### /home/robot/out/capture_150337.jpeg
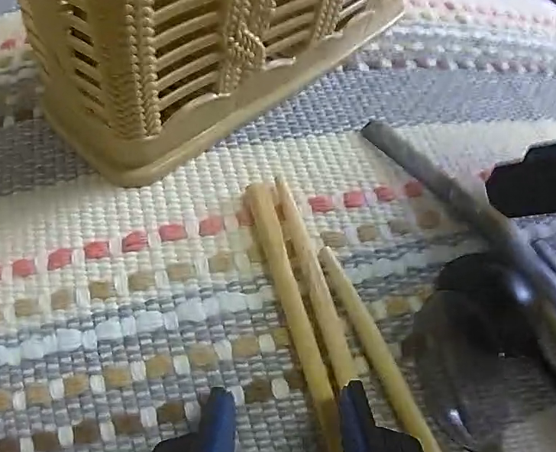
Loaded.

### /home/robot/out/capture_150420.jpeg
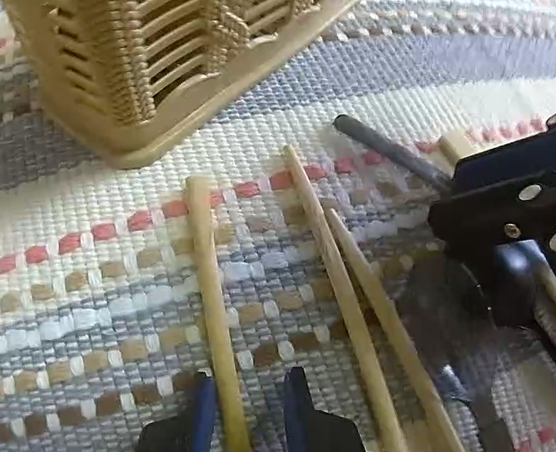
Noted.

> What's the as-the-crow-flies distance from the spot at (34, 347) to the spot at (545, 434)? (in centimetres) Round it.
Around 18 cm.
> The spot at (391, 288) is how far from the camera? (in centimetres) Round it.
Around 14 cm.
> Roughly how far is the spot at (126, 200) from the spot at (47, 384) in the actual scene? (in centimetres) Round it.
Around 7 cm.
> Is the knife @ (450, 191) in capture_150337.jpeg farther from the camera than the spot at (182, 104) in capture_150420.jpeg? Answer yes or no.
Yes.
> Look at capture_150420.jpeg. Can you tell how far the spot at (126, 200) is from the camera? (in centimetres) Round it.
Around 15 cm.
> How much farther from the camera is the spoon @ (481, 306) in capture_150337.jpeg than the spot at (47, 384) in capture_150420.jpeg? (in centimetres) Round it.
3 cm.
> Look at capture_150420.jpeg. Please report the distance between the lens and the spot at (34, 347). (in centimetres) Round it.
Around 12 cm.
